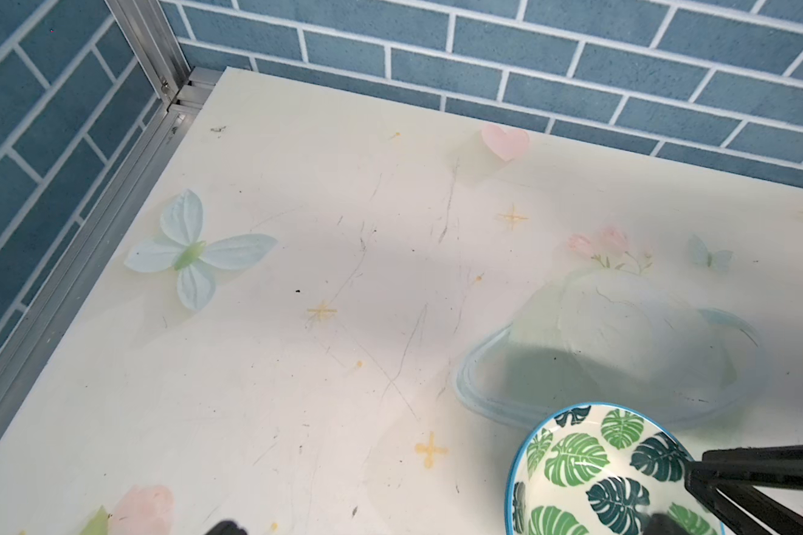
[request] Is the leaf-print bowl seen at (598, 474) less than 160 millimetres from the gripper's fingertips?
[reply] no
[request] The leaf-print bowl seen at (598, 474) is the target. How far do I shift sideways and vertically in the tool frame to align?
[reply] right by 101 millimetres, then down by 136 millimetres
